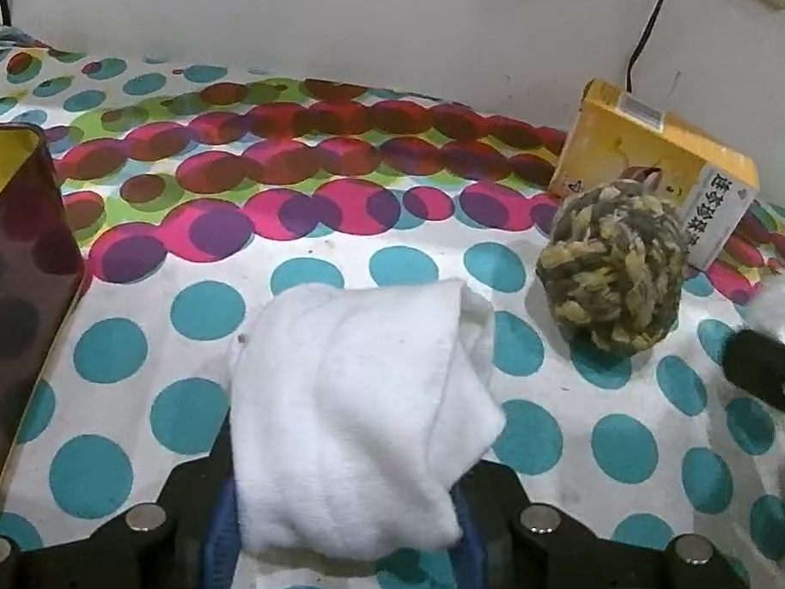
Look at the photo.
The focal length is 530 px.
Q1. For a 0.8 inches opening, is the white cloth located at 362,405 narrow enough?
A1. nope

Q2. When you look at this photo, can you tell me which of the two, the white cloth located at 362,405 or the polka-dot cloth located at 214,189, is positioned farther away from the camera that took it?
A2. polka-dot cloth

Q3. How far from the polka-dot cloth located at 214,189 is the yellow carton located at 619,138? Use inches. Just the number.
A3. 6.7

